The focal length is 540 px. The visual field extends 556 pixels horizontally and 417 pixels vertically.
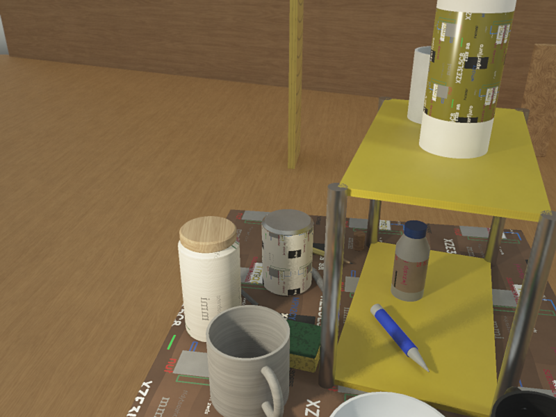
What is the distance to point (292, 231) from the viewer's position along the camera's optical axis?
0.73 metres

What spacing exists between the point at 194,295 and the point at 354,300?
0.777 feet

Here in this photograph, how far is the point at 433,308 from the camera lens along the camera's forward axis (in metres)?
0.75

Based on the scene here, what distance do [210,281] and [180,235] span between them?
2.60 inches

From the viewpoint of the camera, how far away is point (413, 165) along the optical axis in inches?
22.35

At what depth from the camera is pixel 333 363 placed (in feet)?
2.00

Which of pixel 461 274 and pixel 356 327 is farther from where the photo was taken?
pixel 461 274

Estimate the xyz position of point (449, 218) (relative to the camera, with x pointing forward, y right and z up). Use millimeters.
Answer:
(2279, 728, -43)

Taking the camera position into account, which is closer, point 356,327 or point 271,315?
point 271,315

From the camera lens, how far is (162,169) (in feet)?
9.02

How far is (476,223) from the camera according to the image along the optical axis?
224.1 cm

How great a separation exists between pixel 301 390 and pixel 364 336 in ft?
0.40

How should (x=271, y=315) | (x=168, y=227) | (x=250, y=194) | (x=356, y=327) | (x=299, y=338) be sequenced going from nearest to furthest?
(x=271, y=315) → (x=299, y=338) → (x=356, y=327) → (x=168, y=227) → (x=250, y=194)

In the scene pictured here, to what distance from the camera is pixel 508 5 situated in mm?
520

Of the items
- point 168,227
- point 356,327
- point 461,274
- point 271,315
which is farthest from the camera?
point 168,227

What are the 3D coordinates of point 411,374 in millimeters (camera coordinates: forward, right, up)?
(634, 157, -197)

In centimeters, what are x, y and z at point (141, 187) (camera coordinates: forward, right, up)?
(254.6, -64.8, 9.7)

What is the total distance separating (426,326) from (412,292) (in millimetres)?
56

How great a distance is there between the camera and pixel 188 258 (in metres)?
0.64

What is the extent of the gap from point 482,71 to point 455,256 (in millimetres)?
399

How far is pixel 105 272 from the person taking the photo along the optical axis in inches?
75.08

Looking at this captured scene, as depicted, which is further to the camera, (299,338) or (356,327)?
(356,327)

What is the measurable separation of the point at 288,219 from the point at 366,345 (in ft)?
0.67
